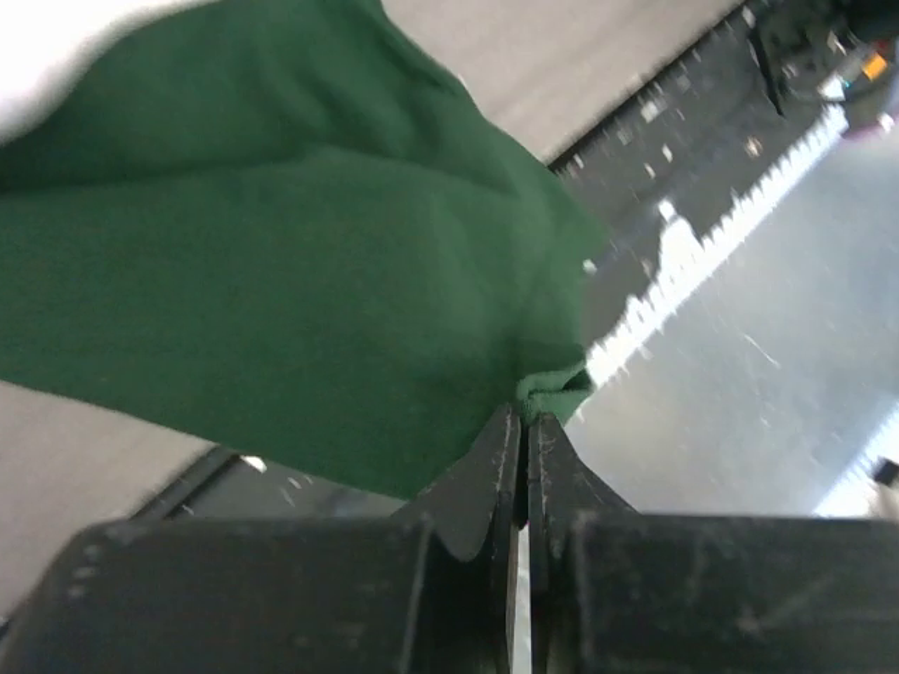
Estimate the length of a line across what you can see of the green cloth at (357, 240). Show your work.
True size ≈ 25.5 cm
Opposite edges: (20, 138), (579, 308)
Size in the image = √((579 − 20)² + (308 − 138)²) = 584 px
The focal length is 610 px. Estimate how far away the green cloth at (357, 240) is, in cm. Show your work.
Depth = focal length × true size / size in the image = 610 × 25.5 / 584 = 26.6 cm
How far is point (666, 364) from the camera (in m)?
0.42
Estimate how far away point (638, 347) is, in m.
0.40
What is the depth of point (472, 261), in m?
0.30
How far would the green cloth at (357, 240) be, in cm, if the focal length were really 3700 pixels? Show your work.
Depth = focal length × true size / size in the image = 3700 × 25.5 / 584 = 161.6 cm
